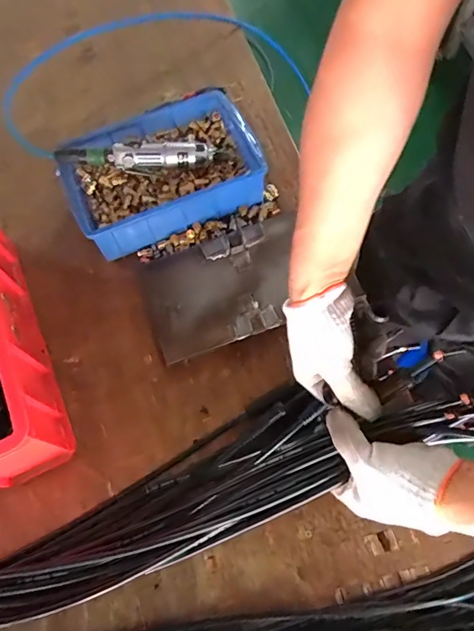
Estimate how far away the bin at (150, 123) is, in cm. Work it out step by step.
Edges: (70, 210), (254, 135)
Physical size ~ 32.1 cm
Size in the image = sqrt((254 - 70)**2 + (210 - 135)**2) = 199 px
Focal length ~ 430 px
Depth = focal length * physical size / size in the image = 430 * 32.1 / 199 = 69.4 cm
